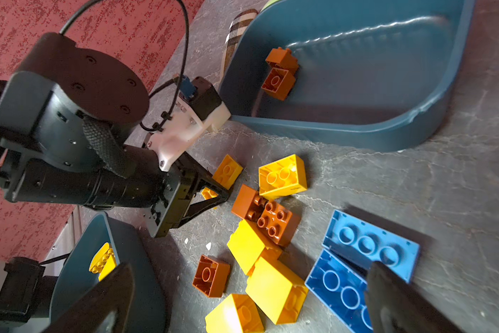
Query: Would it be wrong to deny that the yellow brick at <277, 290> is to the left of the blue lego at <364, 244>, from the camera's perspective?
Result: yes
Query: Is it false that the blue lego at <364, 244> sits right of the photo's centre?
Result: no
